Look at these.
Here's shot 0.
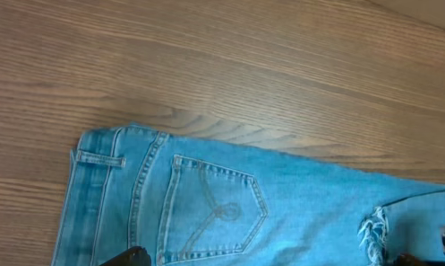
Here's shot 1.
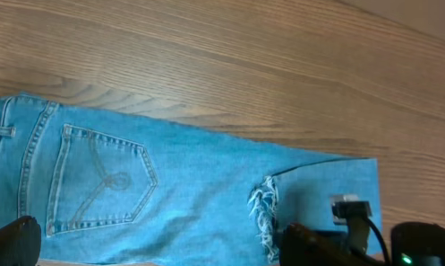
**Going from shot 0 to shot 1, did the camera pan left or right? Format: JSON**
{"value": "right"}

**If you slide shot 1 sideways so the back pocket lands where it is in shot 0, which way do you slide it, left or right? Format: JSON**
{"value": "right"}

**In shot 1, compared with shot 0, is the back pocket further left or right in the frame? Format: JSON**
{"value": "left"}

